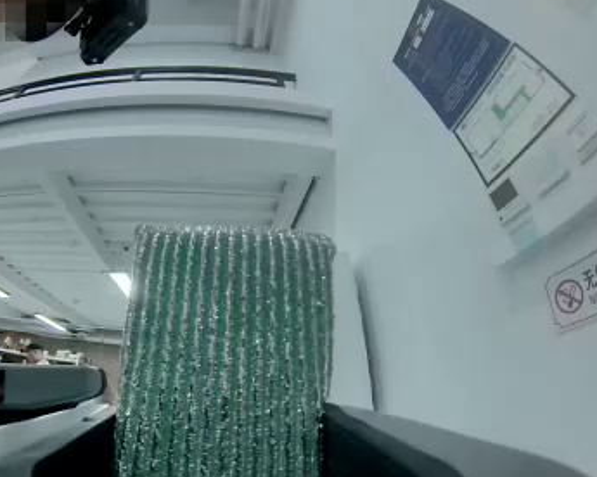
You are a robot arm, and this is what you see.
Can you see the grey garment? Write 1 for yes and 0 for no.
0
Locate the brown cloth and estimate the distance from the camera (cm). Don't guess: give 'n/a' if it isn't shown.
n/a
